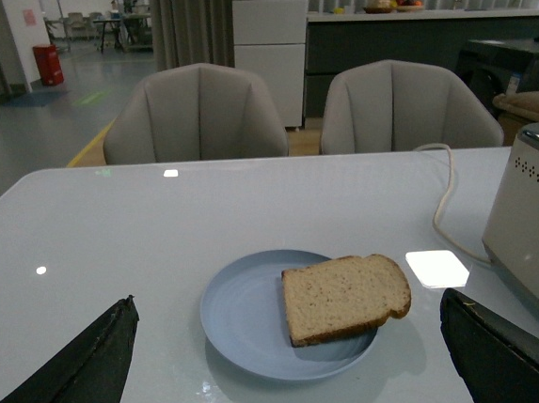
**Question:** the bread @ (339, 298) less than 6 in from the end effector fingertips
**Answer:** No.

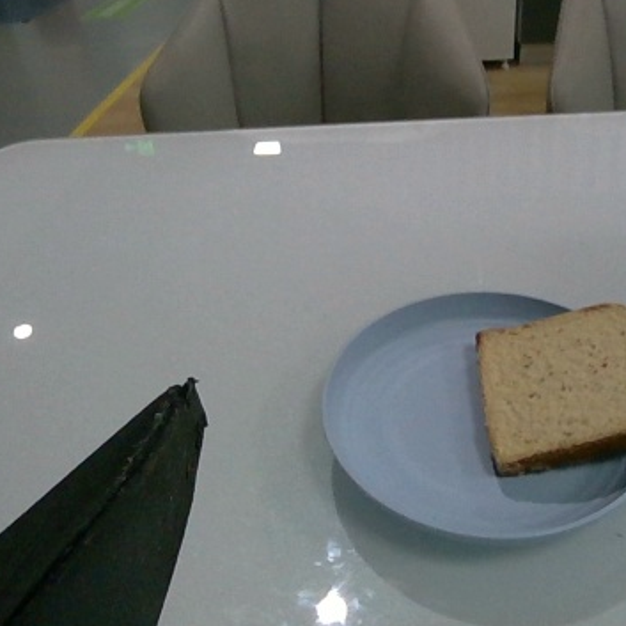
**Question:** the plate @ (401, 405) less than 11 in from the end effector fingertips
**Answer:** No.

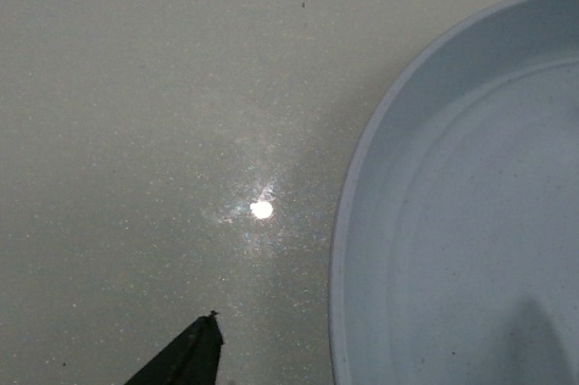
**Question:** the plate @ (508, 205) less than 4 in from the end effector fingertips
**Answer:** Yes.

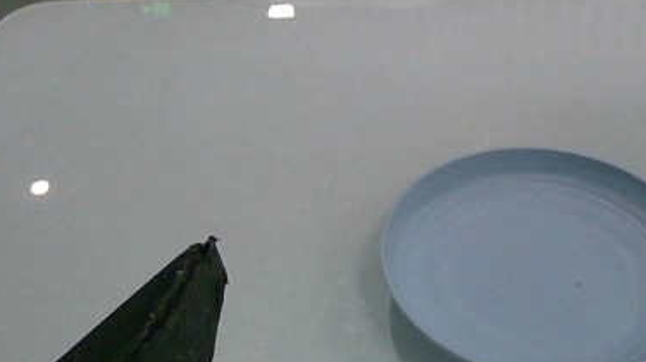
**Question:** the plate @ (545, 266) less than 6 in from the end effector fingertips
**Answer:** No.

